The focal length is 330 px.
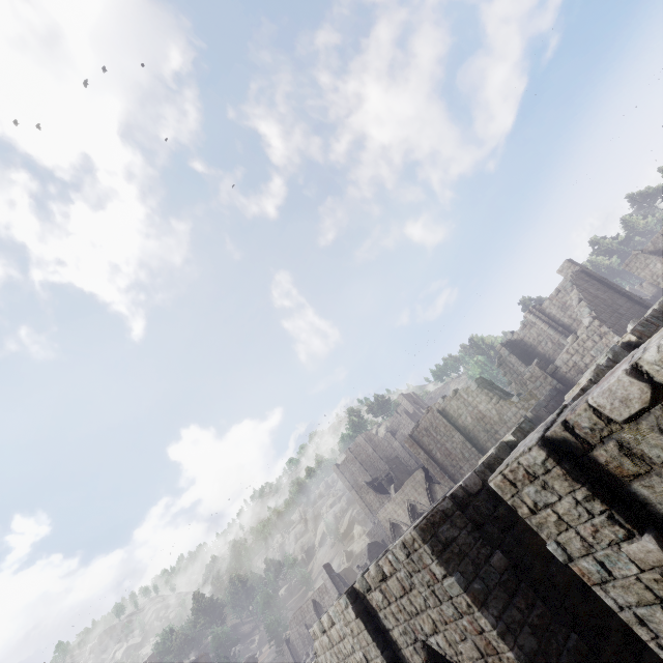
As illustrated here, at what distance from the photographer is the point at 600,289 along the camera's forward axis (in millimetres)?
25781

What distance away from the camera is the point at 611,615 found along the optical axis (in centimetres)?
699

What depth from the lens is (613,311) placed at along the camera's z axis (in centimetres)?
2280

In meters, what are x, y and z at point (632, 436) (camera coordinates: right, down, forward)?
(3.48, 1.22, 3.84)

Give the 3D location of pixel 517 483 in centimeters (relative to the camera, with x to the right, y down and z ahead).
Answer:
(275, 225, 491)

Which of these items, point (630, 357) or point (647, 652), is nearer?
point (630, 357)

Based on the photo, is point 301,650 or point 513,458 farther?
point 301,650

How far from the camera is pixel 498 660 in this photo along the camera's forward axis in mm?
6066

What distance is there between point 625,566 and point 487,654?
392 centimetres

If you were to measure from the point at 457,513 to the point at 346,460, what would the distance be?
205 ft

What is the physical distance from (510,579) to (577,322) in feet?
96.1

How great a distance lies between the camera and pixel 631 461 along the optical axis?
390 centimetres

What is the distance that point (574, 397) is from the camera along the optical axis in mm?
5762

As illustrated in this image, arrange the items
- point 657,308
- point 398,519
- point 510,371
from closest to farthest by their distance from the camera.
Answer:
point 657,308 → point 510,371 → point 398,519

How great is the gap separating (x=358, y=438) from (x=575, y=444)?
6276cm

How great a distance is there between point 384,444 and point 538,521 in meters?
59.5

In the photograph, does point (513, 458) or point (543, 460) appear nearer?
point (543, 460)

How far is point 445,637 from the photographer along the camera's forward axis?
7.54 m

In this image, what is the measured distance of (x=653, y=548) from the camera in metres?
3.76

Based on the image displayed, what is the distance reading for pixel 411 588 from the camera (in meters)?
8.05

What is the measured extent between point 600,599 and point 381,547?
44.1m

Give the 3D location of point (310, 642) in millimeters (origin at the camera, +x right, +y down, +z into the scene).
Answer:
(-2837, 41583, 44281)

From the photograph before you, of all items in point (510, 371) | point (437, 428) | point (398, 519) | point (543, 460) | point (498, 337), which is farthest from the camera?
point (498, 337)
